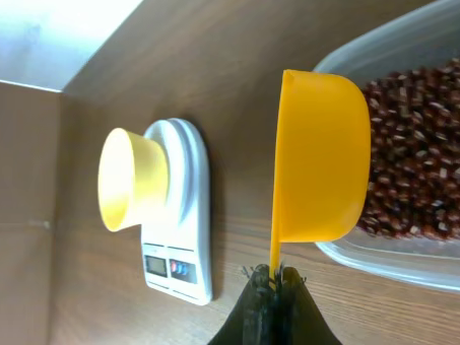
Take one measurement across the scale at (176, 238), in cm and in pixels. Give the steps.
Actual span ≈ 21.5 cm
Opposite edges: (172, 119), (177, 296)
Span in pixels = √((177 - 172)² + (296 - 119)²) = 177 px
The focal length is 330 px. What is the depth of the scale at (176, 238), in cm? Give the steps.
Distance from the camera = focal length × actual span / span in pixels = 330 × 21.5 / 177 = 40.1 cm
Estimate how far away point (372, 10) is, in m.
0.25
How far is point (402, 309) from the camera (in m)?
0.22
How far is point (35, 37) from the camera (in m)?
0.72
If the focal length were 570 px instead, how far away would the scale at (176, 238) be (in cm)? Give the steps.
Distance from the camera = focal length × actual span / span in pixels = 570 × 21.5 / 177 = 69.2 cm
